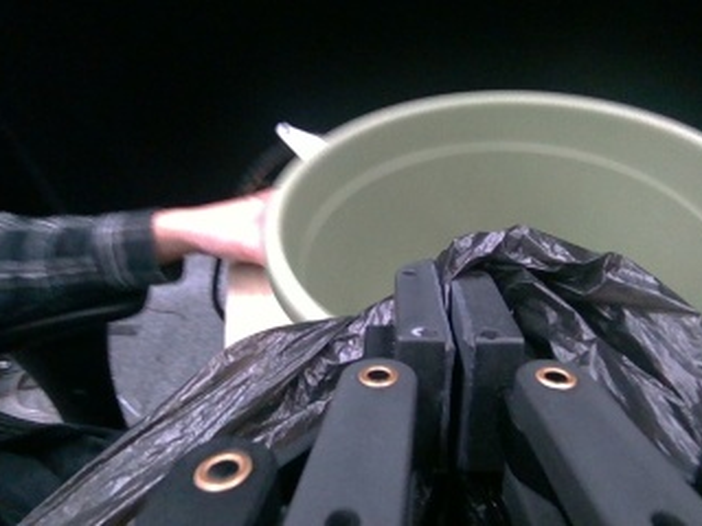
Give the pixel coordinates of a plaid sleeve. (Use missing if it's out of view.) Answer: [38, 272]
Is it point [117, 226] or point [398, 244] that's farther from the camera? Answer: point [117, 226]
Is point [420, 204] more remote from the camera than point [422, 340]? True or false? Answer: True
